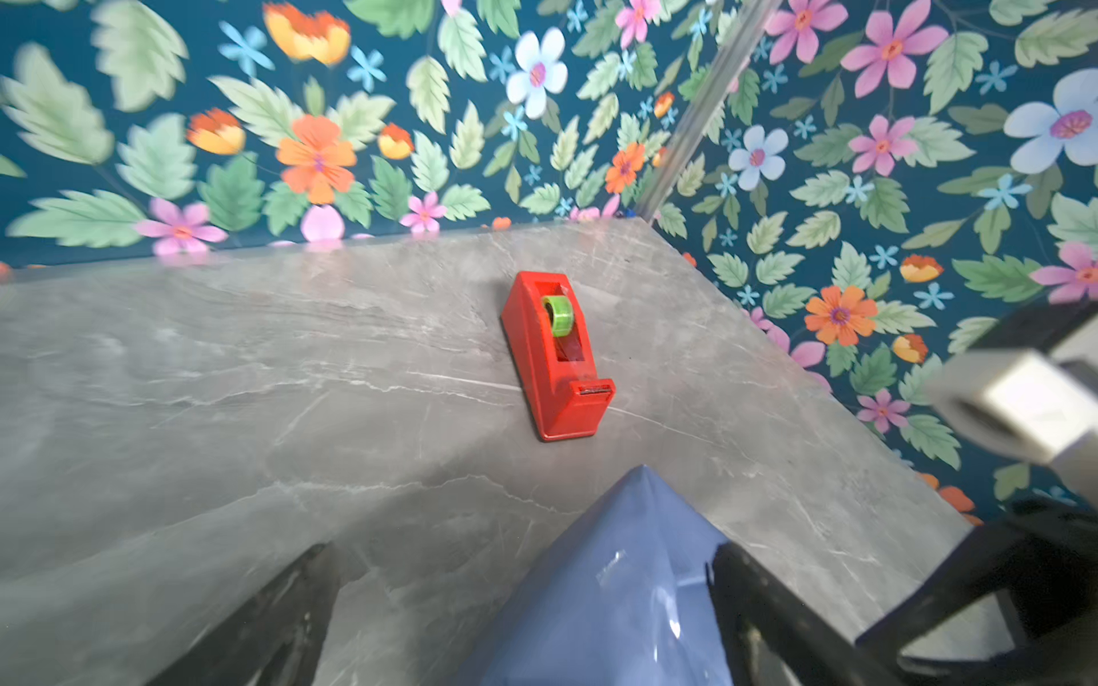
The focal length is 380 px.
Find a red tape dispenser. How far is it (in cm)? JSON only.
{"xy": [569, 396], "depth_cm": 31.7}
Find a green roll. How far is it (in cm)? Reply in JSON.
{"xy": [558, 306], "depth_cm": 36.3}
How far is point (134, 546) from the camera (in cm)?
22.0
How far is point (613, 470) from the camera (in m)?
0.36
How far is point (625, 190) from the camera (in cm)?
72.6
